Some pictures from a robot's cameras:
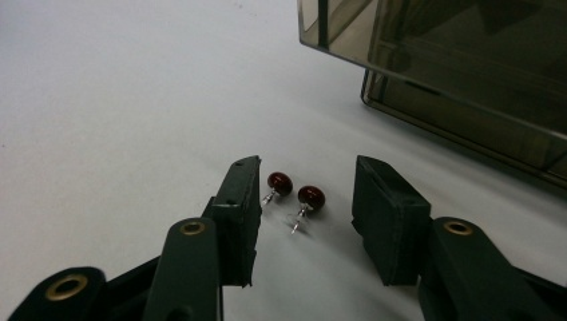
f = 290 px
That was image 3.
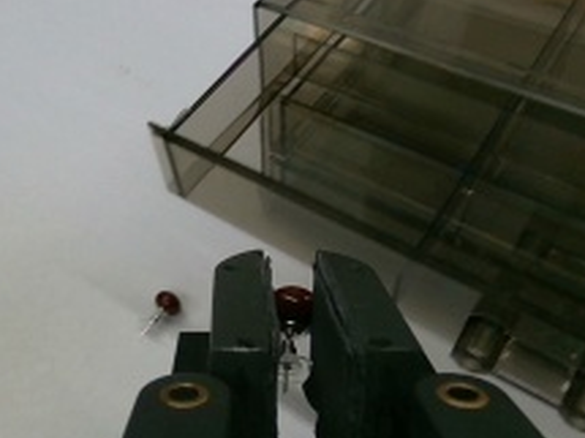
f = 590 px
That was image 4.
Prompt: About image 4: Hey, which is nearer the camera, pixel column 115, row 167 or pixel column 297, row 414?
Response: pixel column 297, row 414

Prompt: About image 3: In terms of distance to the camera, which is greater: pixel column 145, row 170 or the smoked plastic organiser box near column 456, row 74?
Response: pixel column 145, row 170

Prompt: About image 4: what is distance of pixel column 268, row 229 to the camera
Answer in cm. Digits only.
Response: 16.9

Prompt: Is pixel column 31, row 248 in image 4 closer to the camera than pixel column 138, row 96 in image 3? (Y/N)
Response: N

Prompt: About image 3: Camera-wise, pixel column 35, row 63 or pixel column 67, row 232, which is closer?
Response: pixel column 67, row 232

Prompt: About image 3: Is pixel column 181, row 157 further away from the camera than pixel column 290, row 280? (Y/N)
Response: Y

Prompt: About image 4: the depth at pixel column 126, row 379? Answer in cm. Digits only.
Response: 21.9

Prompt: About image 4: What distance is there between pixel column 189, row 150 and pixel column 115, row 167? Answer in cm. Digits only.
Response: 14.3

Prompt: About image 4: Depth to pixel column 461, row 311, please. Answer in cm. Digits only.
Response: 14.1

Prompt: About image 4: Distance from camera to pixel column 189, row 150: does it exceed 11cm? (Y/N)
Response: Y

